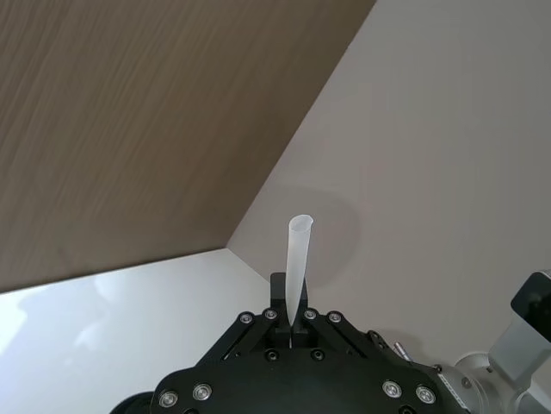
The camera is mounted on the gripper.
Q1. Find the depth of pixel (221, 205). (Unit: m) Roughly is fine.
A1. Its depth is about 0.70 m.

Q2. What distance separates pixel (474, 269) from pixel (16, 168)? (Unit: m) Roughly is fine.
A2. Roughly 0.70 m.

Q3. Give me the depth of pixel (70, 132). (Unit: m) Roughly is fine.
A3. Pixel (70, 132) sits about 0.33 m away.

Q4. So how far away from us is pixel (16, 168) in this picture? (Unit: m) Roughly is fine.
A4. The depth is 0.31 m.

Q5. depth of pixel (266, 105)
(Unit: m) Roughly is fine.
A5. Maybe 0.58 m.

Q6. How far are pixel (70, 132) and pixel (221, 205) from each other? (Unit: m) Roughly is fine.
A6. It comes to 0.39 m.

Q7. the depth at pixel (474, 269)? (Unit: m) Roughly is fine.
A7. 0.62 m.

